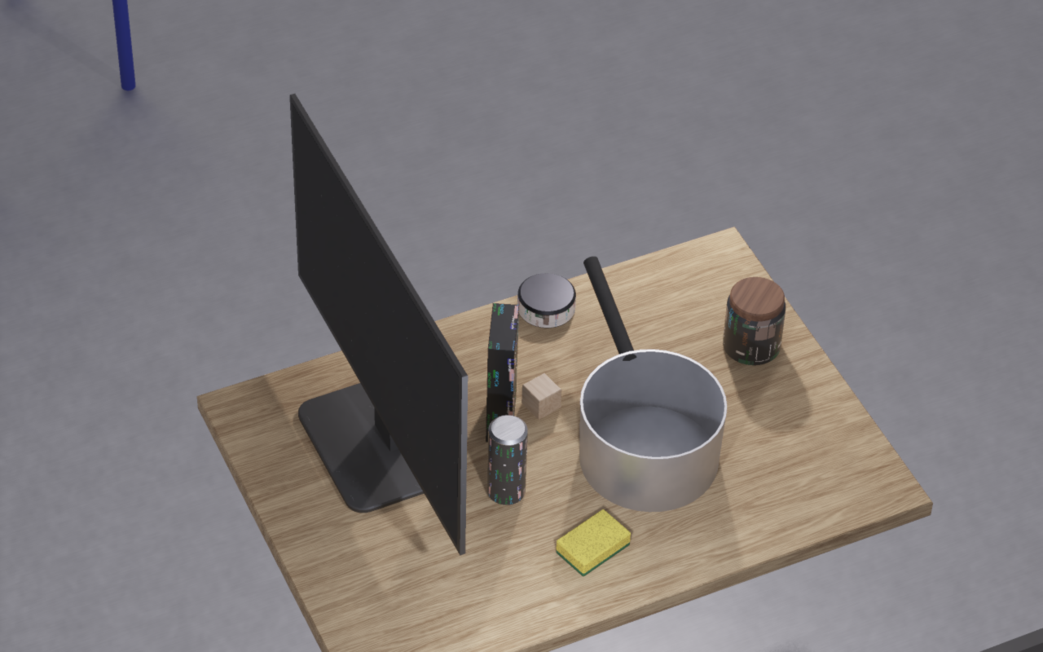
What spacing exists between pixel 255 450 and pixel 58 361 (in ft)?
3.672

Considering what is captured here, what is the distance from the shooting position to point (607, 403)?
4010mm

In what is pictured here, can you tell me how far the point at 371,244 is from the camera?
3.703 metres

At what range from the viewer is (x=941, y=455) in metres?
4.895

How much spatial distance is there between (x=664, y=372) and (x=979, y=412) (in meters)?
1.145

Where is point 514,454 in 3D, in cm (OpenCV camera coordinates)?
(-0.9, 17.2, 383.7)

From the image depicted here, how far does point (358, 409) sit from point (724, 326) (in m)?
0.540

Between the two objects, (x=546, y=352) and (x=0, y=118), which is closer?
(x=546, y=352)

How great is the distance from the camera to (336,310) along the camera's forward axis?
3.968 meters

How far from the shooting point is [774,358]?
4.108 meters

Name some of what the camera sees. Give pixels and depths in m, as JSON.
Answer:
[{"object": "block", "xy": [541, 396], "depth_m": 4.003}, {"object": "jar", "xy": [754, 321], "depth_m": 4.040}]

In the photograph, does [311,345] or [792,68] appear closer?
[311,345]

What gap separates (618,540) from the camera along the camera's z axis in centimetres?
384.6

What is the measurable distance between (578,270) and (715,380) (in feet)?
4.174

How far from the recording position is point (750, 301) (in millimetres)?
4046

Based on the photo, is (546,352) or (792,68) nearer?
(546,352)

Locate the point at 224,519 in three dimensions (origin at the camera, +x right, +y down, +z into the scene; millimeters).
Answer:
(-495, 322, 4762)

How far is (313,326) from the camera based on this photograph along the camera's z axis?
5.070 m
